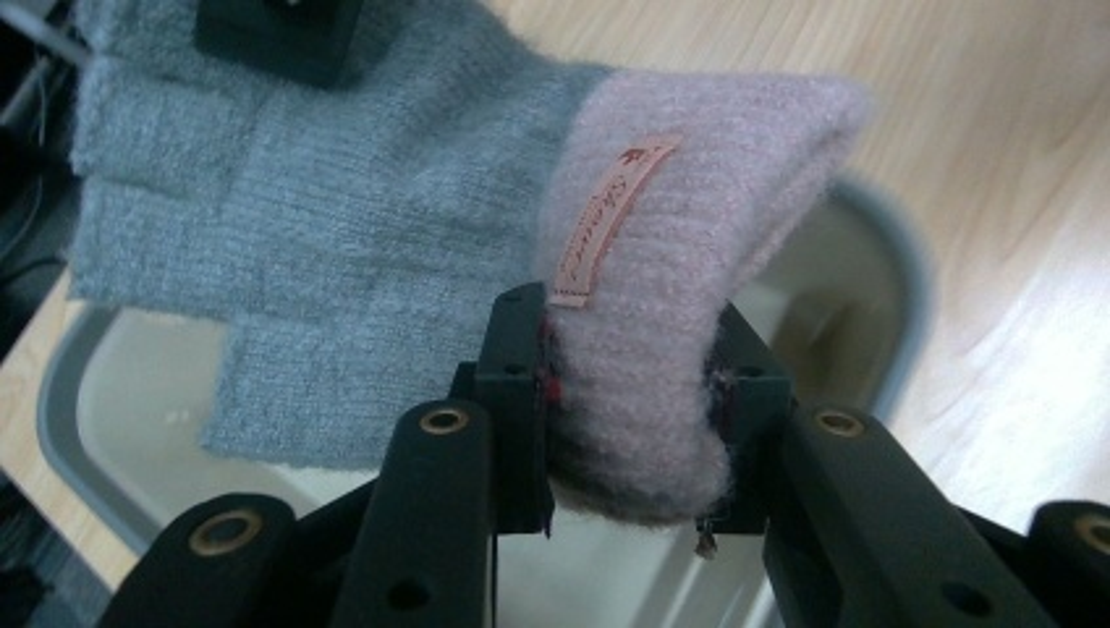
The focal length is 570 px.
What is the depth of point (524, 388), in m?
0.075
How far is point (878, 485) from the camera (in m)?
0.060
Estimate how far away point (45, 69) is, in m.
1.427
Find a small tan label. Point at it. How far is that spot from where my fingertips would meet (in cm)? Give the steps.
Where the fingertips would meet: pixel (603, 352), depth ≈ 11.4 cm
Small tan label: pixel (621, 181), depth ≈ 9.4 cm
Ahead = object depth - fingertip depth = 9.4 - 11.4 = -2.0 cm
Right of the fingertips ≈ 0.1 cm
Down from the fingertips ≈ -2.9 cm
Straight-line distance = √(ahead² + right² + down²) = √((-2.0)² + 0.1² + (-2.9)²) = 3.5 cm
